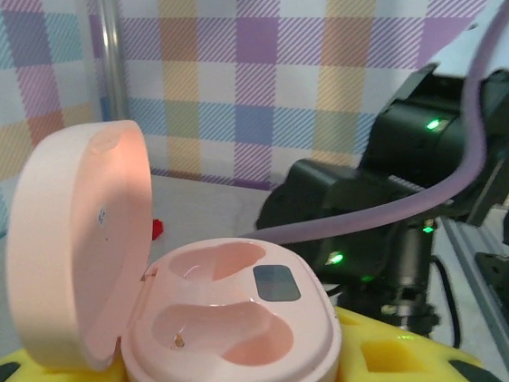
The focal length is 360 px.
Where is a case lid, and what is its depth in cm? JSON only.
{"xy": [56, 255], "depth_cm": 4.8}
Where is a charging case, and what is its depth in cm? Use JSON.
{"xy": [227, 323], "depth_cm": 6.8}
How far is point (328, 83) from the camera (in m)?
0.719
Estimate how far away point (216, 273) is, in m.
0.090
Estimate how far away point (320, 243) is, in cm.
18.0
